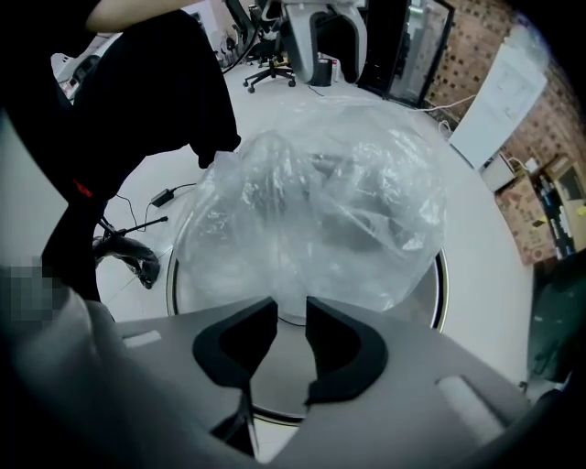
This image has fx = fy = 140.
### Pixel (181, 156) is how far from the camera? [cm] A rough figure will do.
64 cm

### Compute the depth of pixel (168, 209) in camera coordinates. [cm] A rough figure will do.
50 cm

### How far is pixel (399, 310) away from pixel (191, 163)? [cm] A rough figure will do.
107 cm

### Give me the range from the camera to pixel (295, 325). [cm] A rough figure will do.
32 cm

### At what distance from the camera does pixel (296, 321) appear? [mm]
325 mm

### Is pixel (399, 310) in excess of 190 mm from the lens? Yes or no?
yes

